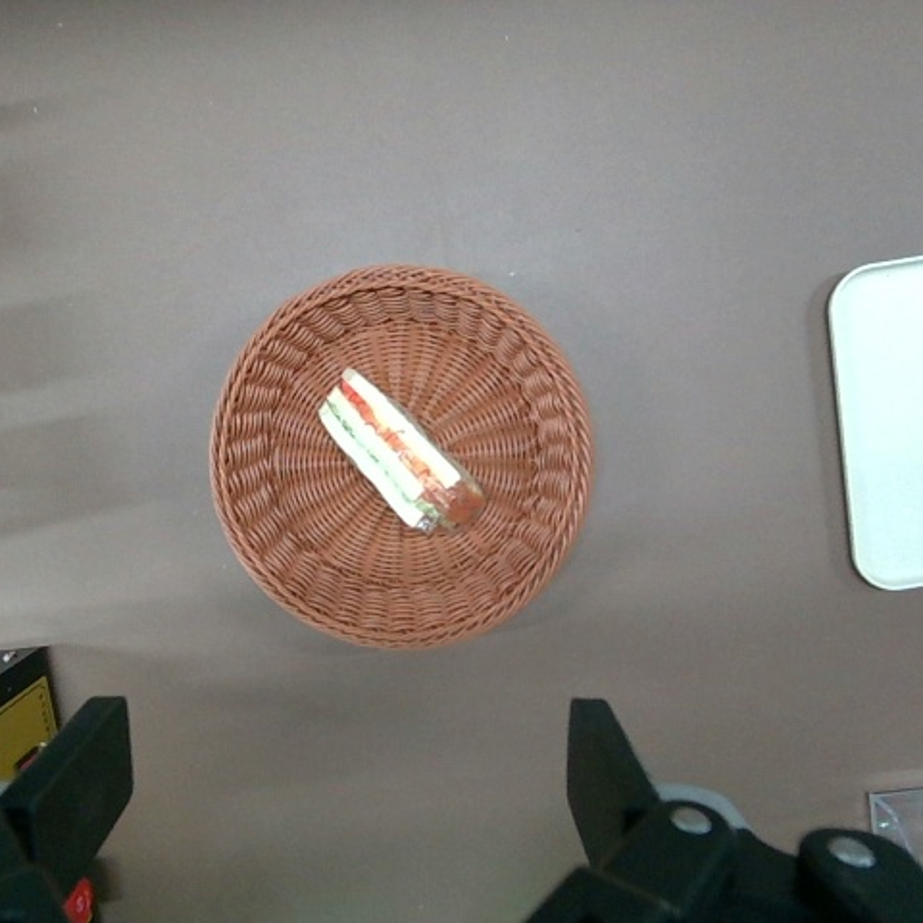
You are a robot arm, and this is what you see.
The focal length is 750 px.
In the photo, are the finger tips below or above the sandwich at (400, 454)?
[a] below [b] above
a
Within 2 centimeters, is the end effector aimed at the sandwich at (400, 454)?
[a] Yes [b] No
a
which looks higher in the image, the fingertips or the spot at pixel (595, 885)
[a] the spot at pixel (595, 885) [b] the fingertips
b
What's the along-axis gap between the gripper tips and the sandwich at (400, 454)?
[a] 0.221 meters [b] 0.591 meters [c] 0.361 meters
c
